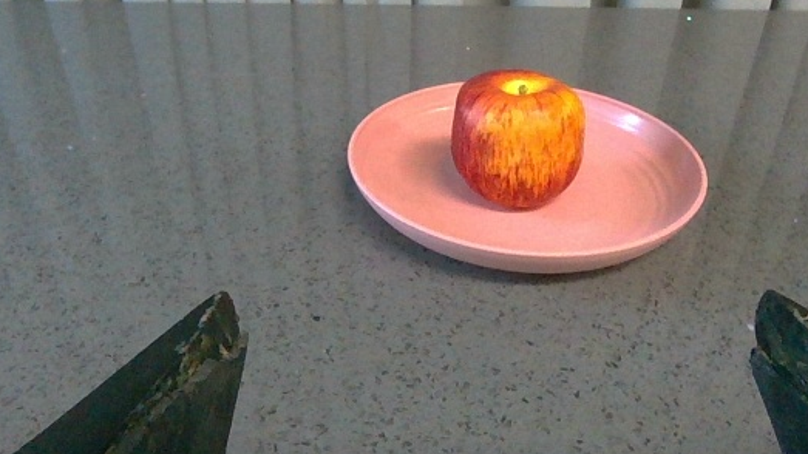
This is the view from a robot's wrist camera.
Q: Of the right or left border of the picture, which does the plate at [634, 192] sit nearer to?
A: Right
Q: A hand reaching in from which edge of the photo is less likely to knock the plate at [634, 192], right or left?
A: Left
